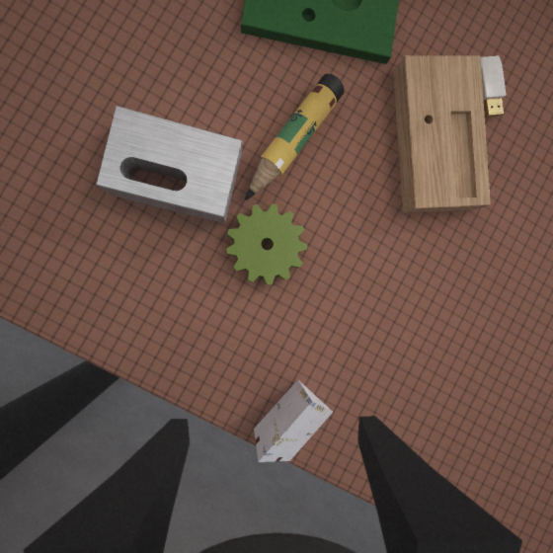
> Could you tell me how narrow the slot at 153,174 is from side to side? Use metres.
0.014 m
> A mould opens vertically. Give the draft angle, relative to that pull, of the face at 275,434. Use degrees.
1°
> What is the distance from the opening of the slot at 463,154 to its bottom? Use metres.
0.005 m
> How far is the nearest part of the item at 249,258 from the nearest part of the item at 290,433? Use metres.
0.069 m
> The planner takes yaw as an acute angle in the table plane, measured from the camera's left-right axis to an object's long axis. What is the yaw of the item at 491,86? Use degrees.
82°
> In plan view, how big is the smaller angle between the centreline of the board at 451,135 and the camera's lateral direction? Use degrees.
86°
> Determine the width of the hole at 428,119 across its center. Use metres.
0.006 m
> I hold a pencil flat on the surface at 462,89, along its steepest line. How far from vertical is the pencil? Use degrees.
90°
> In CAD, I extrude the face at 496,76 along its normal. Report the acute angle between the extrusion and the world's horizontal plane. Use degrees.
90°
